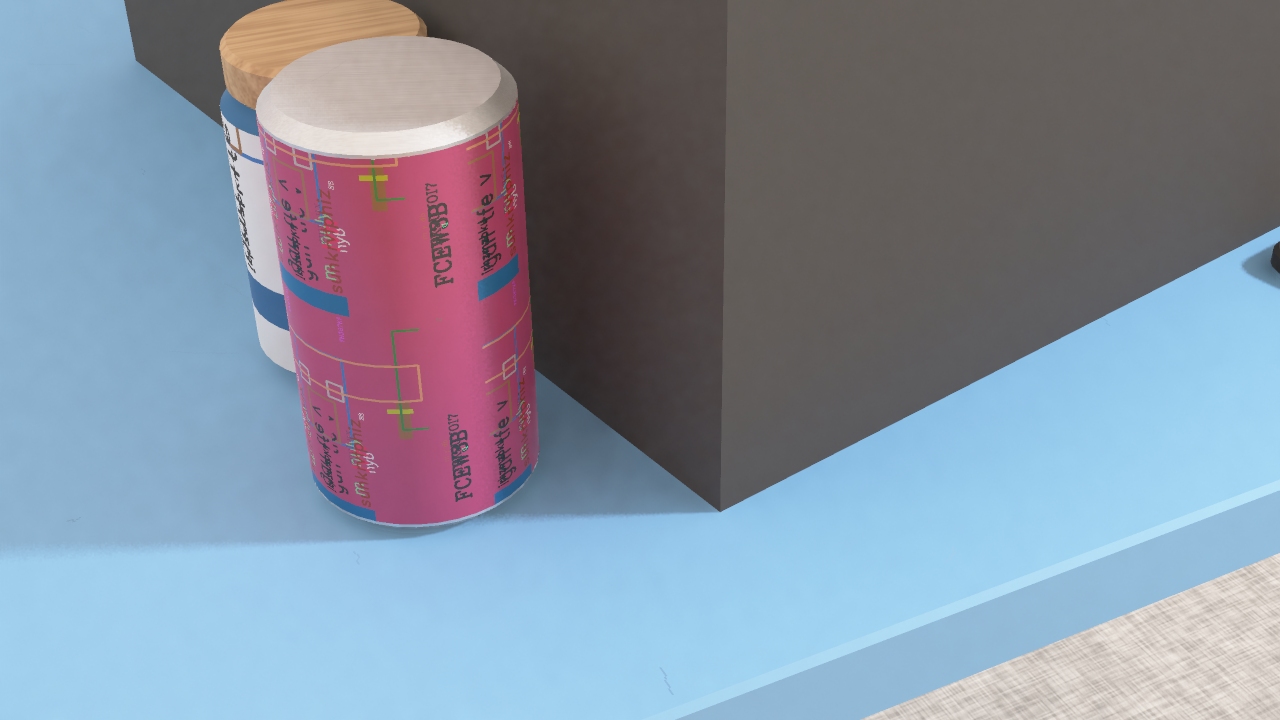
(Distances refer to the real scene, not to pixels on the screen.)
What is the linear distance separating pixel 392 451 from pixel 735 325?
0.097 metres

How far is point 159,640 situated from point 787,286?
0.188m

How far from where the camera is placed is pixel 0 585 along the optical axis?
1.492 ft

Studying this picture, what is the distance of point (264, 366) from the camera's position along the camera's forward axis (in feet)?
1.774

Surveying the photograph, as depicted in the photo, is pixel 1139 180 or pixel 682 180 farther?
pixel 1139 180

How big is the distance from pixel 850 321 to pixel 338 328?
142 mm

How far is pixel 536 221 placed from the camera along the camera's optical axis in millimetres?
502

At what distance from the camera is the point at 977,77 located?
46.1cm

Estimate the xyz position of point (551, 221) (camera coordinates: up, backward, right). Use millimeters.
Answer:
(40, -495, -26)

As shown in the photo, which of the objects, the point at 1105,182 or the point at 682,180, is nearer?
the point at 682,180

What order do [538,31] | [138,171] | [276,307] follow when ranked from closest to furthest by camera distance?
[538,31]
[276,307]
[138,171]

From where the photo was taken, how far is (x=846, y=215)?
1.485 ft

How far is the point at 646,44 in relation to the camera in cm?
42.4

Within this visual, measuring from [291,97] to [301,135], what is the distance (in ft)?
0.059

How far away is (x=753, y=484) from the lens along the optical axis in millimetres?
480

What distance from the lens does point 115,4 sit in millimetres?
796

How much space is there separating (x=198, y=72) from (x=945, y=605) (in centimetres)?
39.7

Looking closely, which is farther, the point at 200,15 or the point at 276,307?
the point at 200,15

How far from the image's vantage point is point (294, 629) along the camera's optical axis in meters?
0.439

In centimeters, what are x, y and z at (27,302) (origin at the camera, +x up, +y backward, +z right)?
(2.0, -57.5, -20.8)

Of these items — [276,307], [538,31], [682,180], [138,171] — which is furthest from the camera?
[138,171]

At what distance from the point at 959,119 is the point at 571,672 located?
0.183 meters

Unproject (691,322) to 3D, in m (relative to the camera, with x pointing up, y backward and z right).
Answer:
(0.010, -0.453, 0.014)
